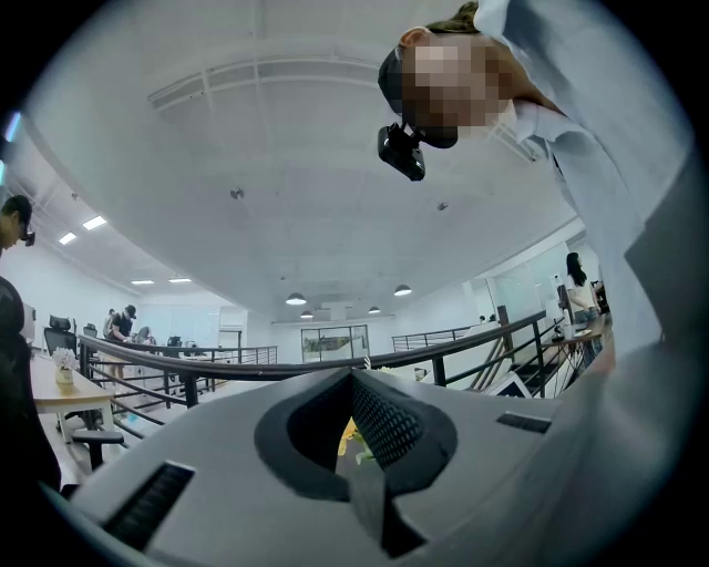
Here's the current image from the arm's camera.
The surface at 487,153 lies at a distance from the surface at 338,277 of about 16.7 ft.
Seen from the camera, the surface at 276,292 lies at a depth of 19.5 ft.
Comparing how far the surface at 487,153 and the surface at 319,253 are from the camera, the farther is the surface at 319,253.
The surface at 338,277 appears at a camera distance of 18.8 ft.
From where the picture was taken, the surface at 247,300 is about 13.5 ft away.
The camera sees the surface at 331,319 at a depth of 21.5 ft.
In camera coordinates, the surface at 288,269 has a depth of 16.1 ft.
Measured in 3D, the distance from the surface at 247,300 to the surface at 288,269 is 4.9 ft.
